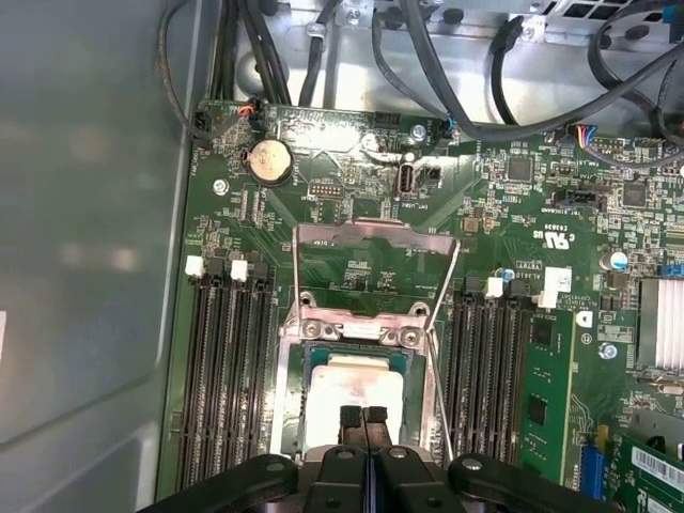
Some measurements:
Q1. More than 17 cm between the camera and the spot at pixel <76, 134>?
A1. No

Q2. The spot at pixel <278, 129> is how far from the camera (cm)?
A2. 21.0 cm

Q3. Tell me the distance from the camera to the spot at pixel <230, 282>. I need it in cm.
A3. 19.9 cm

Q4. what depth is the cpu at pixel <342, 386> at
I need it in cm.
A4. 19.5 cm

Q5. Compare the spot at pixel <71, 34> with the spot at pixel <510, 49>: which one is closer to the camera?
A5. The spot at pixel <71, 34>

